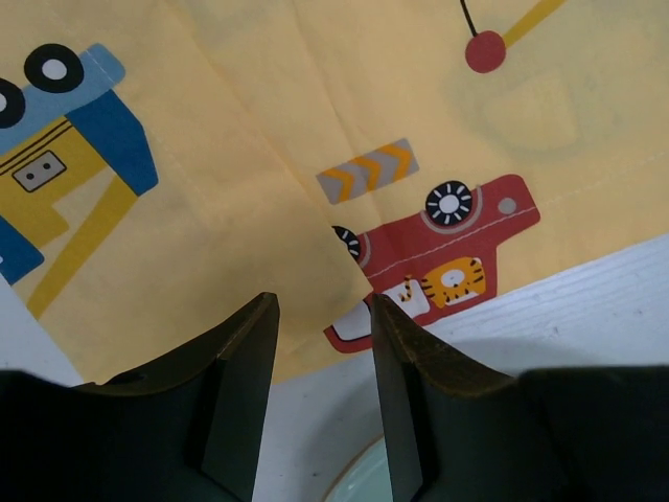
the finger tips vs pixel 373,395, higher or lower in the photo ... Higher.
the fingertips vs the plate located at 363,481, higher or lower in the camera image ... Higher.
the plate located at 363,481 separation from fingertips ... 11.0 centimetres.
